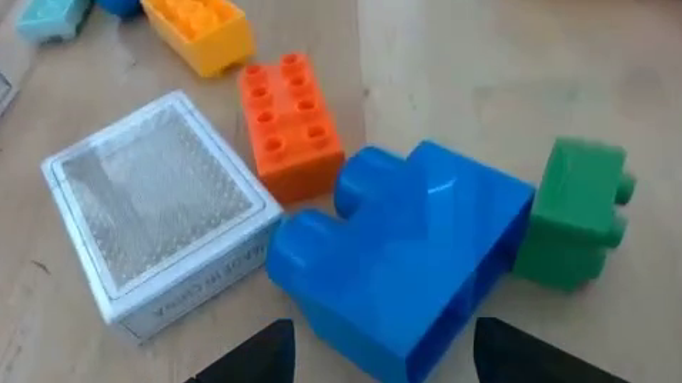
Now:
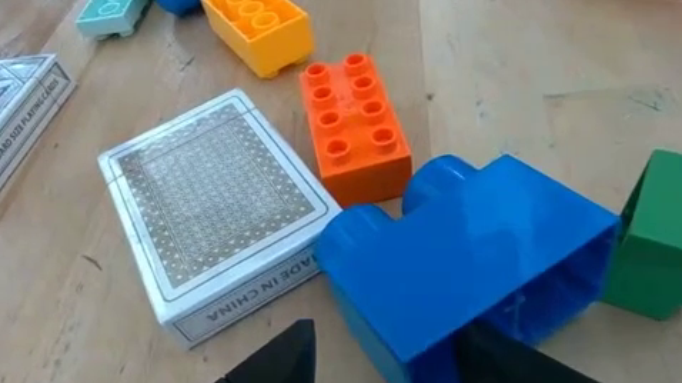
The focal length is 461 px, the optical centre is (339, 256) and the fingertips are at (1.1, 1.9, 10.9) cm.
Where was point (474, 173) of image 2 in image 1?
[397, 167]
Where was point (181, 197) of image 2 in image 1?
[124, 200]
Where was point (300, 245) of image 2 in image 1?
[239, 239]
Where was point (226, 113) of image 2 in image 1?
[167, 115]
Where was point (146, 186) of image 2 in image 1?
[89, 190]
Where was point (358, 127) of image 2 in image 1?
[293, 125]
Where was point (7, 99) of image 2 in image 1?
out of view
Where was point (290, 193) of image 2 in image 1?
[229, 190]
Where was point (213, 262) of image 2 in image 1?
[156, 260]
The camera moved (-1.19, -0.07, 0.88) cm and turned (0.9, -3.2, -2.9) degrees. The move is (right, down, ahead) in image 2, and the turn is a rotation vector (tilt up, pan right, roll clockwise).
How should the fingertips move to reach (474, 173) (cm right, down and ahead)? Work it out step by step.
Same point in image 1: (397, 167)
Lens distortion: small
Without the rotation = (397, 167) rotated by (-0.9, 3.2, 2.9) degrees = (427, 177)
Shift in x = 427 - 474 = -47 px
Pixels from centre = 427 - 339 = 88 px
Depth = (focal length × move right - pixels from centre × move ahead) / shift = (461 × (-1.19) - 88 × 0.88) / (-47) = (-548.59 - 77.44) / (-47) = -626.03 / (-47) = 13.3 cm
Right of the camera = (x - centre x) × depth / focal length = (474 - 339) × 13.3 / 461 = 3.9 cm
Down from the camera = (y - centre y) × depth / focal length = (173 - 256) × 13.3 / 461 = -2.4 cm
Offset = (right, down, depth) - fingertips = (3.9, -2.4, 13.3) - (1.1, 1.9, 10.9) = (2.8, -4.3, 2.4) cm
Between the fingers? no
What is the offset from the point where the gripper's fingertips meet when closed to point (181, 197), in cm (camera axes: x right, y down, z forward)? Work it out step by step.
Same point in image 1: (124, 200)
Lens distortion: small, but the parallax is too slight for a reliable depth
Depth by eye ≈ 16.4 cm
Right of the camera = (x - centre x) × depth / focal length = (181 - 339) × 16.4 / 461 = -5.6 cm
Down from the camera = (y - centre y) × depth / focal length = (197 - 256) × 16.4 / 461 = -2.1 cm
Offset = (right, down, depth) - fingertips = (-5.6, -2.1, 16.4) - (1.1, 1.9, 10.9) = (-6.7, -4.0, 5.5) cm
Between the fingers? no
